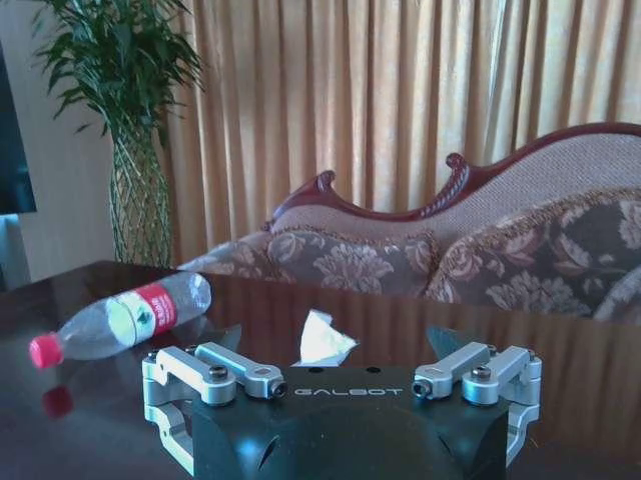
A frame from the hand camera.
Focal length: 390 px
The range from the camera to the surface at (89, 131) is 2.65 meters.
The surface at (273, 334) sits 0.49 meters from the camera.
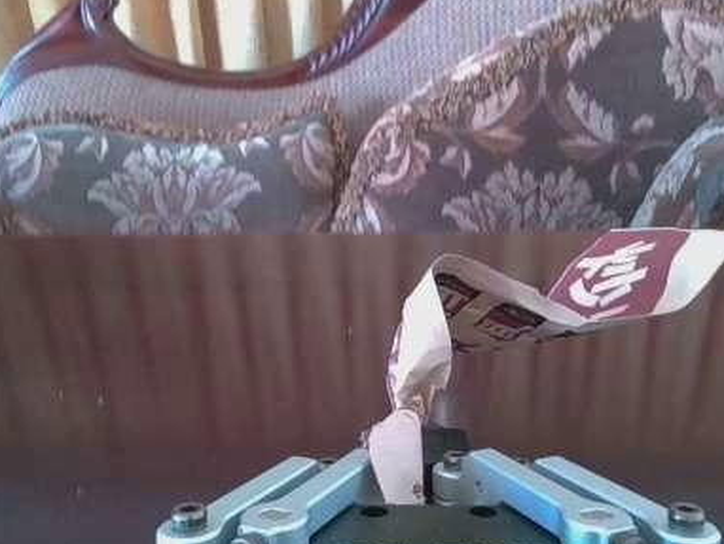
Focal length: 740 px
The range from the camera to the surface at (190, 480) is 0.25 meters.
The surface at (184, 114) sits 1.53 meters from the camera.
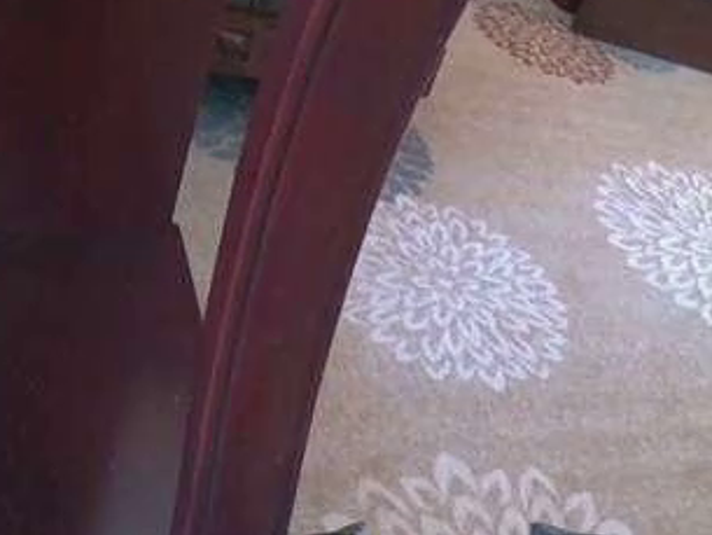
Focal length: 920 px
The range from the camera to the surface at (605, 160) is 1.52 meters.
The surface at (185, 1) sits 0.76 meters from the camera.
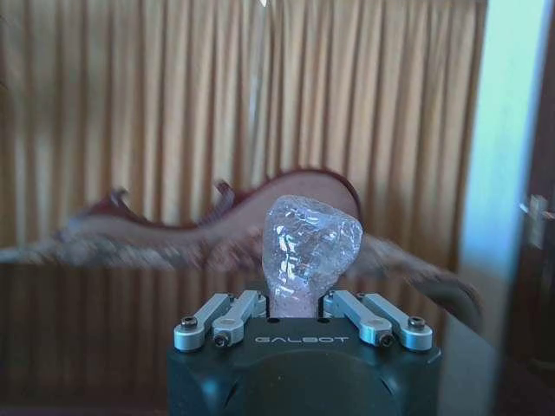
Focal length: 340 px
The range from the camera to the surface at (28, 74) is 2.25 meters.
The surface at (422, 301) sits 0.65 meters from the camera.
